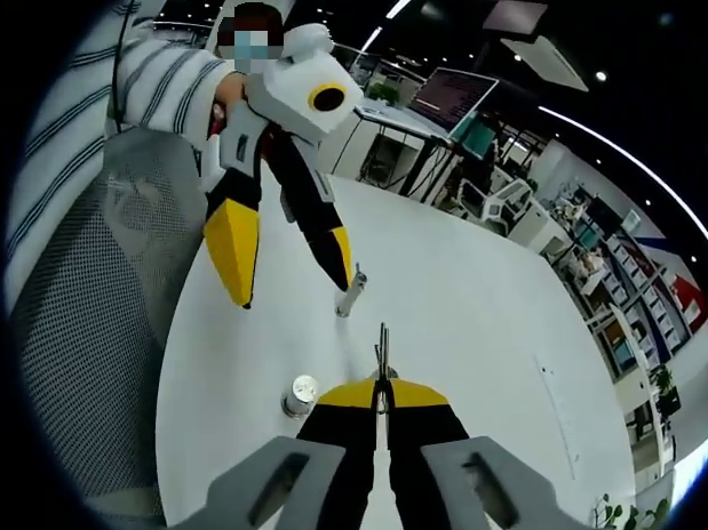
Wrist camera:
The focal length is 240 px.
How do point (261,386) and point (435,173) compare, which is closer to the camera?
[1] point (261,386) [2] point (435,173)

[1] point (261,386)

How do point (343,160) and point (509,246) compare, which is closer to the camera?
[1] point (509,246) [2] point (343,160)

[1] point (509,246)

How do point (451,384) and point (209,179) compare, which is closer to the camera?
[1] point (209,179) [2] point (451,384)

[1] point (209,179)

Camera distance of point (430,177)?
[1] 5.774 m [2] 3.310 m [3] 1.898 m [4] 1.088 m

[3] 1.898 m

